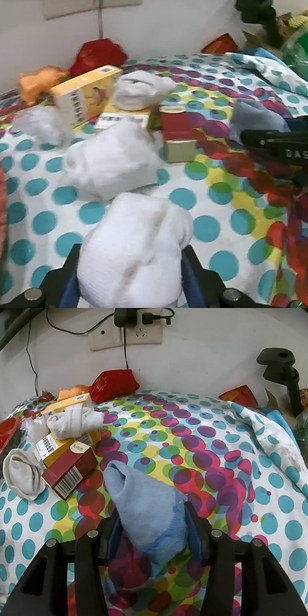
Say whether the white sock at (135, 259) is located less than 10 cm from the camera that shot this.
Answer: Yes
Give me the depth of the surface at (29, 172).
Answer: Somewhere near 21.7 cm.
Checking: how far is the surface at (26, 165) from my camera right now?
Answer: Approximately 22.6 cm.
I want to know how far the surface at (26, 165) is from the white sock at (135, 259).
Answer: About 19.4 cm apart.
